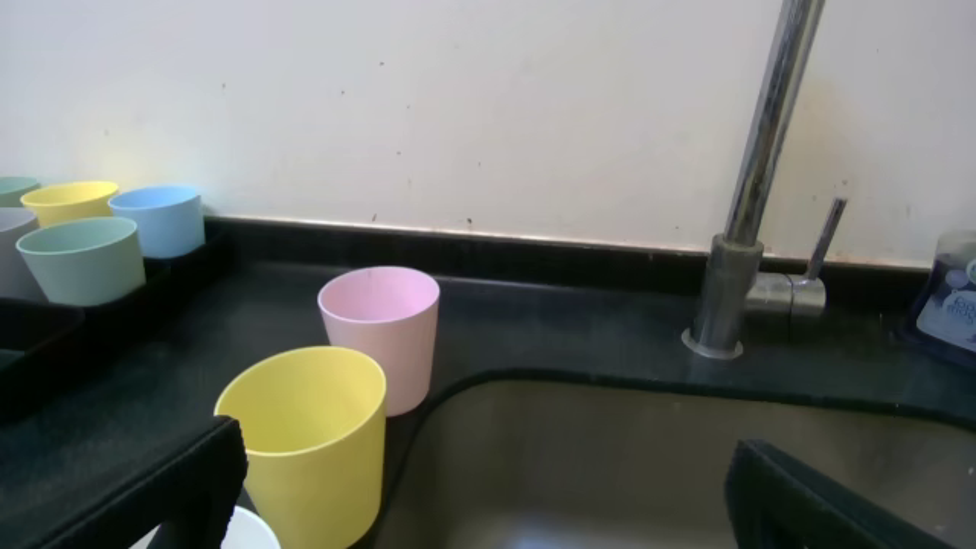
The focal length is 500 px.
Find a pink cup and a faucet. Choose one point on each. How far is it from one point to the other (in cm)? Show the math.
Pink cup: at (377, 302), depth ≈ 34.0 cm
Faucet: at (740, 290), depth ≈ 36.3 cm
Difference across the image ≈ 25.9 cm
Depth difference = 36.3 - 34.0 = 2.3 cm
Distance = sqrt(difference across the image^2 + depth difference^2) = sqrt(25.9^2 + 2.3^2) = 26.0 cm
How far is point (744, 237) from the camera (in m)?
0.355
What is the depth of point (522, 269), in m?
0.485
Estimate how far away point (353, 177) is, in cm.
48.5
